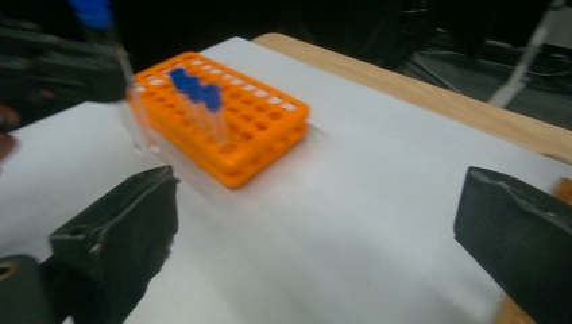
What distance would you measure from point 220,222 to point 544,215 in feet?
0.835

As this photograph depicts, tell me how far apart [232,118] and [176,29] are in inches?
38.08

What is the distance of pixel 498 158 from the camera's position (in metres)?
0.315

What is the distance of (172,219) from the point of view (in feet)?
0.277

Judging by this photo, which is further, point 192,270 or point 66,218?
point 66,218

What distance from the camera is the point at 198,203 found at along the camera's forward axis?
30.0cm

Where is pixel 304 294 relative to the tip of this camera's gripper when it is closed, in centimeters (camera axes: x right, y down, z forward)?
(0.6, 9.6, 11.7)

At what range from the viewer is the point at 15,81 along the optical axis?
15.1cm

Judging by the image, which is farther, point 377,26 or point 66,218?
point 377,26

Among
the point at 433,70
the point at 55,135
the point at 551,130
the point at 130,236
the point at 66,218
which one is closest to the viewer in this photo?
the point at 130,236

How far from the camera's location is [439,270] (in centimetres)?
23.6

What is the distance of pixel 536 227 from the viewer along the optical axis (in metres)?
0.063

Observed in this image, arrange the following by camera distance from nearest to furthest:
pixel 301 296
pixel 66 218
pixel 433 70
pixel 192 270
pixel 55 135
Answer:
pixel 301 296 < pixel 192 270 < pixel 66 218 < pixel 55 135 < pixel 433 70

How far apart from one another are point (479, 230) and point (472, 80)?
1.804m

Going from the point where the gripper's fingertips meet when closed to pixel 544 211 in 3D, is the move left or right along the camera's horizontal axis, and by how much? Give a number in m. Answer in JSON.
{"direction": "right", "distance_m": 0.047}

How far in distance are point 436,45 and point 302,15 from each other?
939 millimetres

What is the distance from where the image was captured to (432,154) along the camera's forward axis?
1.071ft

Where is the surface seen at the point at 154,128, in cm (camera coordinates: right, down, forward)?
(-17.0, -4.4, 38.1)

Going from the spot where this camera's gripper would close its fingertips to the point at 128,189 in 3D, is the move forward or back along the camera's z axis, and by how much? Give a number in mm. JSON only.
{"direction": "back", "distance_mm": 39}

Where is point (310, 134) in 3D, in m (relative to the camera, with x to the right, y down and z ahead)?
(0.032, -0.035, 0.365)

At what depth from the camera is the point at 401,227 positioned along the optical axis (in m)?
0.265

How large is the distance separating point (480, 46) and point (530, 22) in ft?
1.807

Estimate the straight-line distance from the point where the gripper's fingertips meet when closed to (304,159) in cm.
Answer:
22.2

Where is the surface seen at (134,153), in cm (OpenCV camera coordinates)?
(-18.7, -1.1, 36.1)

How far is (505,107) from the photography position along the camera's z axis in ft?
4.432

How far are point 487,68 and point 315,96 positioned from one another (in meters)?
1.665
